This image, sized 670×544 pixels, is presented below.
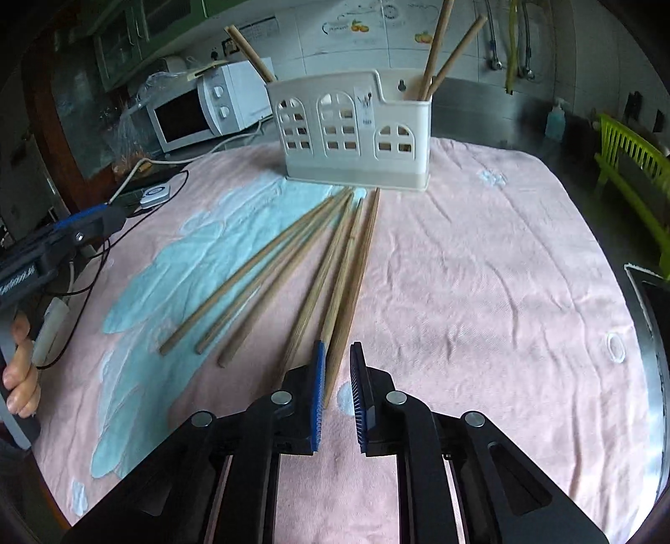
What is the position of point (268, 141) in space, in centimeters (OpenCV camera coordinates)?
(-16.1, -35.1, 54.7)

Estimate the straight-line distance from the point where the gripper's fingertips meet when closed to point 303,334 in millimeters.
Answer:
50

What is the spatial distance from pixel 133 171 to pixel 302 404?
0.564 metres

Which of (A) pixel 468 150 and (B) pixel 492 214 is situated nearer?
(B) pixel 492 214

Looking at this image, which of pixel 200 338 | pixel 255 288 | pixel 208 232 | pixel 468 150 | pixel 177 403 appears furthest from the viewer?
pixel 468 150

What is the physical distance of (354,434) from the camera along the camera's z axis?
0.416ft

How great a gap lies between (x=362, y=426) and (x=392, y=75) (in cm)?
33.4

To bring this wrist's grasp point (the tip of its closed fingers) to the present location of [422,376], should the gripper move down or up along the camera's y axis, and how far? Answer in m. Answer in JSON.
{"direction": "down", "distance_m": 0.019}

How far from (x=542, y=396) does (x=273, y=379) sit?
179mm

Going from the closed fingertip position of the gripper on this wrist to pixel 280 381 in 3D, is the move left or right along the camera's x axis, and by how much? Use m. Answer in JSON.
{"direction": "left", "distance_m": 0.035}

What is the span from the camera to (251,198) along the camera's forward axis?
1.050 feet

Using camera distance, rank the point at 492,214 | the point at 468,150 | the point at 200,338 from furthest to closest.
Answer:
the point at 468,150 > the point at 492,214 > the point at 200,338

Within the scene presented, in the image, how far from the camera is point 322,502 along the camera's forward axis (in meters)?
0.102

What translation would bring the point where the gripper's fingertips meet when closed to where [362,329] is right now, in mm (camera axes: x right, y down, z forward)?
(18, -7, 42)

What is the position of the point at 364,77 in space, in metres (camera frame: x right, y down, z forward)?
(0.030, -0.206, 0.193)

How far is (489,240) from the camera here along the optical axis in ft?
0.685

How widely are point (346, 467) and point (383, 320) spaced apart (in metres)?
0.099

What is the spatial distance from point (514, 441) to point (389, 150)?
0.286 meters

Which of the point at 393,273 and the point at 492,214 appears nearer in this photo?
the point at 393,273

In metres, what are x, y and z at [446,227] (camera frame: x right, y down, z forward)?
(0.108, -0.055, 0.228)

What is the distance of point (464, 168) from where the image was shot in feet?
1.024

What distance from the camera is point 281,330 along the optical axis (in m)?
0.179

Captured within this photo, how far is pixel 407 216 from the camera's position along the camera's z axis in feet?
0.806

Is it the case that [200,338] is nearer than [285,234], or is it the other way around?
[200,338]

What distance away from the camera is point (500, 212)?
235 mm

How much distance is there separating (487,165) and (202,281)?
415 mm

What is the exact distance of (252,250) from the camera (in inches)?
9.57
